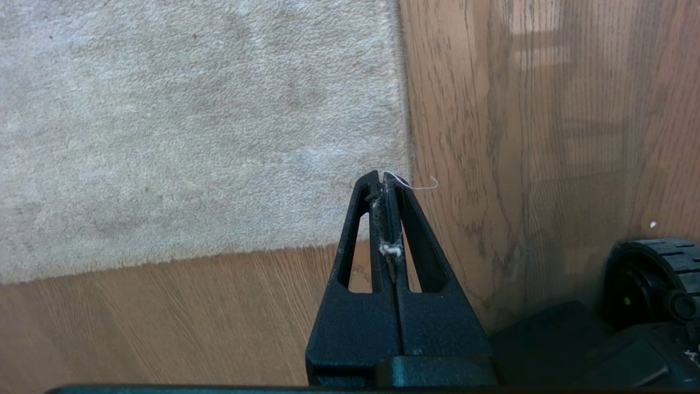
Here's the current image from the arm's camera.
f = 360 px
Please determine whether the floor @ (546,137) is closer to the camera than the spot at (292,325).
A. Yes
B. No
A
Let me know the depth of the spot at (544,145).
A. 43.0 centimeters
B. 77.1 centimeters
A
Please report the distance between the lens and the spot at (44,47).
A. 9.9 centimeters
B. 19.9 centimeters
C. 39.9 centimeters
C
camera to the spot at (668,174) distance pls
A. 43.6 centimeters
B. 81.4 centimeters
A
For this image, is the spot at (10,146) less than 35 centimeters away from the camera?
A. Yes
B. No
B
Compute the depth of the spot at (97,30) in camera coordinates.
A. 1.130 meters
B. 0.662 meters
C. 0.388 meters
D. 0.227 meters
C
